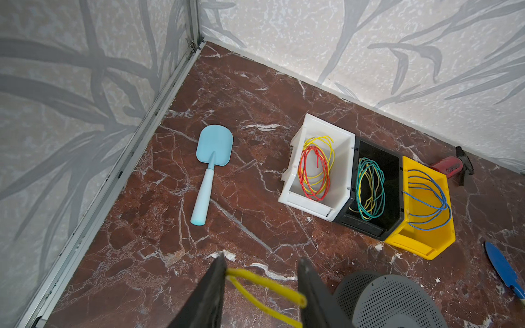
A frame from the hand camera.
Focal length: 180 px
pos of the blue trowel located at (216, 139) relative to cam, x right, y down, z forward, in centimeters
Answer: (-9.8, -4.8, 39.8)
